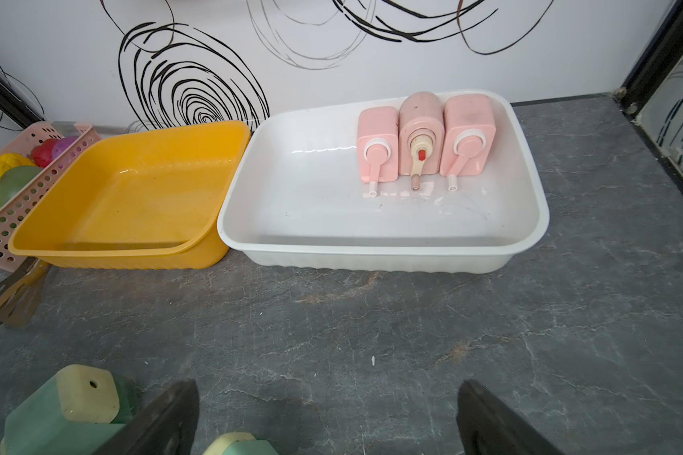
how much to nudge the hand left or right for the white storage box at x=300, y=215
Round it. 0.04 m left
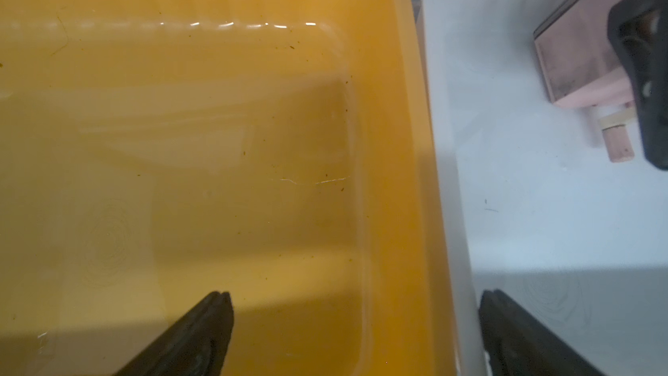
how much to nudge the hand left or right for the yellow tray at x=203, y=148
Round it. 0.09 m left
